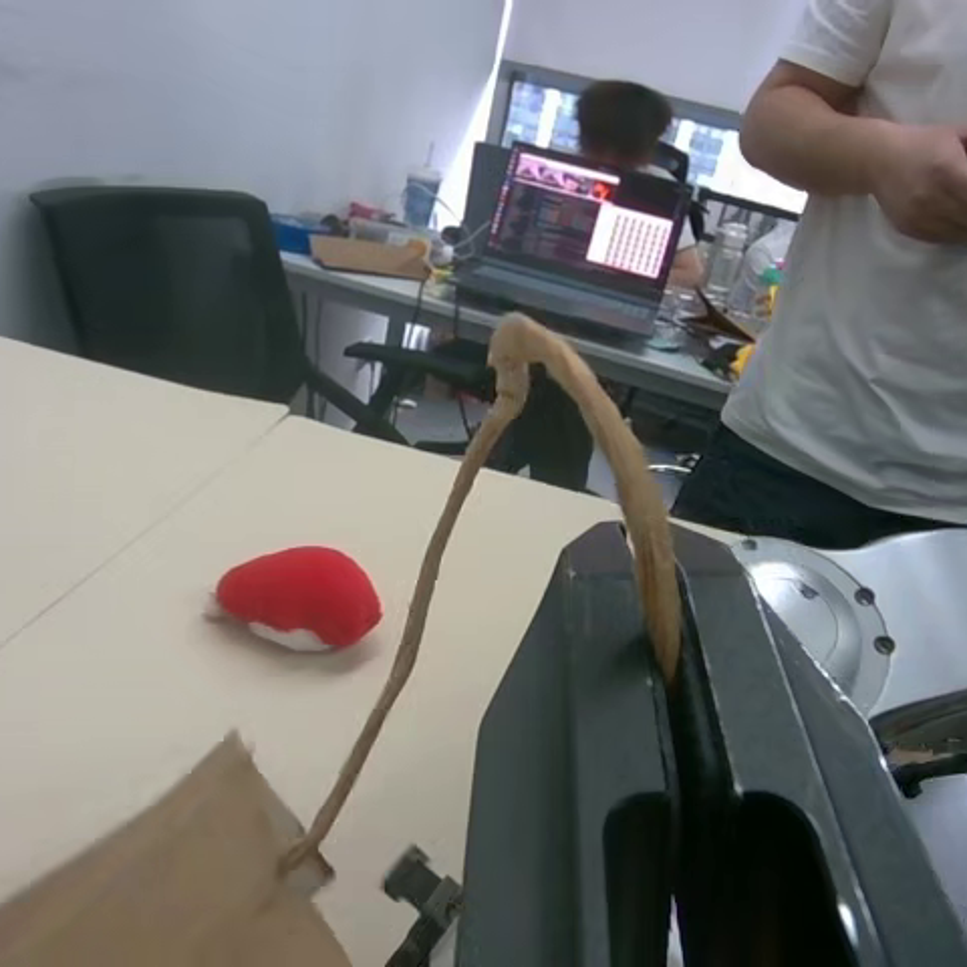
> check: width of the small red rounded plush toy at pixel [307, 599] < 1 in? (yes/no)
no
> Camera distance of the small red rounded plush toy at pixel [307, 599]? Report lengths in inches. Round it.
17 in
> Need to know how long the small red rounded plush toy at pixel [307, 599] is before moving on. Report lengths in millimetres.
90 mm
